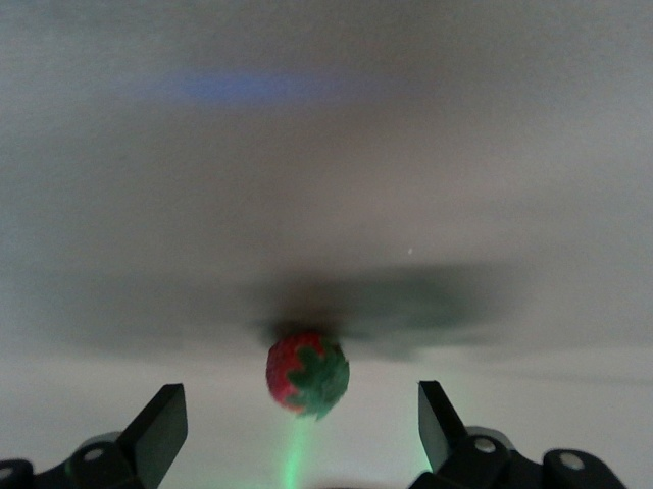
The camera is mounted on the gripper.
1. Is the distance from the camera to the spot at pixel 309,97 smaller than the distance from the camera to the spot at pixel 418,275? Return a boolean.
true
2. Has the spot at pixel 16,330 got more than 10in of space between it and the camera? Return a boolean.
false
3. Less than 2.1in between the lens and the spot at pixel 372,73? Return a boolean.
false
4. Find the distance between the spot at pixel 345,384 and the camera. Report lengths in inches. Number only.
6.5
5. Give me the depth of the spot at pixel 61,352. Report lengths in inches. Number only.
8.2
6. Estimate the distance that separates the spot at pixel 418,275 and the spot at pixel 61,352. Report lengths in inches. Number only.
7.6
